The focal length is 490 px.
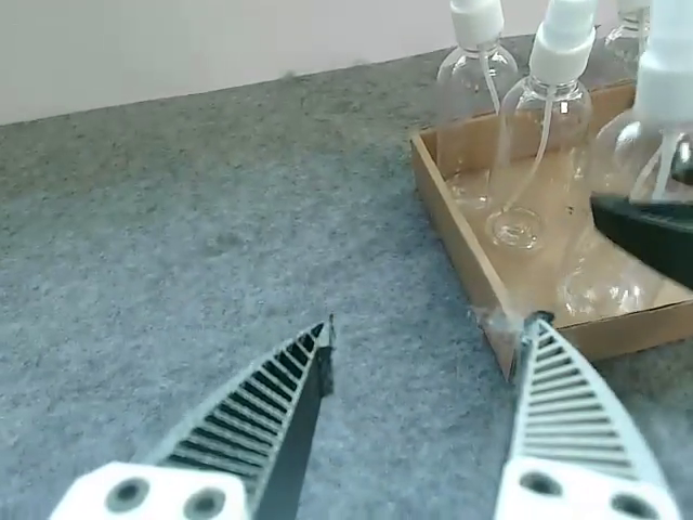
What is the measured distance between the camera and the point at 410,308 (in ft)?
0.867

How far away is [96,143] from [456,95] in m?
0.313

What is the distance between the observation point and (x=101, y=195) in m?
0.367

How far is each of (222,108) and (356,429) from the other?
12.13 inches

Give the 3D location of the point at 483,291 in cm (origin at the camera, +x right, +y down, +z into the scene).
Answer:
(6.4, 1.5, 22.9)

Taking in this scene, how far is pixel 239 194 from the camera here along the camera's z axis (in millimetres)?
346

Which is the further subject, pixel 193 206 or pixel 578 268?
pixel 193 206

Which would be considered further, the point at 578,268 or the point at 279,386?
the point at 578,268

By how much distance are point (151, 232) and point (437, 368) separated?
0.699 feet

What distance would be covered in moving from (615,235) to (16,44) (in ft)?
1.556

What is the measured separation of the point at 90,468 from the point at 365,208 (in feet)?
0.680

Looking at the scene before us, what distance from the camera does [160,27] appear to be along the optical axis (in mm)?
408

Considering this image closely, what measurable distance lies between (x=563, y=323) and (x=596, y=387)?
0.525ft

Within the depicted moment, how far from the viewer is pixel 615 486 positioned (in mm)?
71

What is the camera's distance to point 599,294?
23.8 centimetres

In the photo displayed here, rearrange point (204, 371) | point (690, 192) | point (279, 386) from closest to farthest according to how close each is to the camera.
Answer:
point (279, 386) → point (690, 192) → point (204, 371)

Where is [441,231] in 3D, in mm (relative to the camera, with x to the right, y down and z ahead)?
(55, -16, 285)

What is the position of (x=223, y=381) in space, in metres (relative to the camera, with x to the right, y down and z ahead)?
(-0.063, 0.063, 0.250)

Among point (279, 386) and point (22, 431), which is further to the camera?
point (22, 431)

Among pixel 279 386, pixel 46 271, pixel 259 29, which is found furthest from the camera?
pixel 259 29

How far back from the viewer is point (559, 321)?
24.5cm

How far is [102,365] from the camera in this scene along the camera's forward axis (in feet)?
0.879

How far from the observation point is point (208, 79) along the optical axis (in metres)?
0.441
